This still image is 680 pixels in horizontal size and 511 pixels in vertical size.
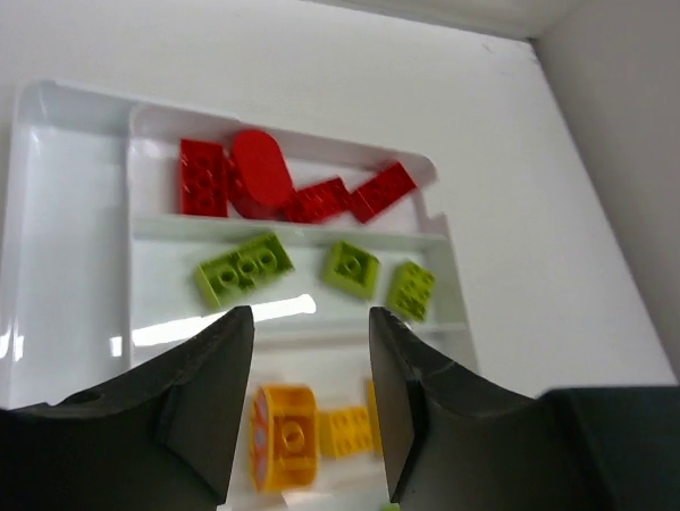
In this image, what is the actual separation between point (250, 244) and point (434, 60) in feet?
1.21

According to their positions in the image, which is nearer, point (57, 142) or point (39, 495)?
point (39, 495)

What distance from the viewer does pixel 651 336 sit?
0.57 m

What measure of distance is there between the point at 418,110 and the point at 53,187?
36.2 centimetres

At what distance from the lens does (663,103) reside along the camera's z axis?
1.897 feet

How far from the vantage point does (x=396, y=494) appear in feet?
0.32

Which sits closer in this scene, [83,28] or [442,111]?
[83,28]

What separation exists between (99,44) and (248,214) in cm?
17.3

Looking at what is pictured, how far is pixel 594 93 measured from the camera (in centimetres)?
64.7

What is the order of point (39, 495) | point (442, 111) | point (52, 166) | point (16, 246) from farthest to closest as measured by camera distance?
point (442, 111) > point (52, 166) > point (16, 246) > point (39, 495)

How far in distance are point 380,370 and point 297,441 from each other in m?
0.17

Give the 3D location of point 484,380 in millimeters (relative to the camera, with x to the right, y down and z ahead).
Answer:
(28, 24, 85)

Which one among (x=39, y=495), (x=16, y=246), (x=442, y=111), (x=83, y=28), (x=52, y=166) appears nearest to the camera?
(x=39, y=495)

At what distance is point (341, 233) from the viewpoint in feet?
1.14

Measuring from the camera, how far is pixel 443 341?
393mm

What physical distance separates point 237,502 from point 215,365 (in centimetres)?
22.3

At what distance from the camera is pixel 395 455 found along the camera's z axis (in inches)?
3.92

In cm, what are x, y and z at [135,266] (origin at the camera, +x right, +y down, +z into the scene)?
(-13.5, 0.7, 29.0)

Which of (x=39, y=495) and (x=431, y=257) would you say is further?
(x=431, y=257)

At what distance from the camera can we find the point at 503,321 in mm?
447

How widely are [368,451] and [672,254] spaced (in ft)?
1.68

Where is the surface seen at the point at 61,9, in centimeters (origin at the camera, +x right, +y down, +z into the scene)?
(-20.7, -18.3, 33.0)

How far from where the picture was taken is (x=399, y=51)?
0.51 metres
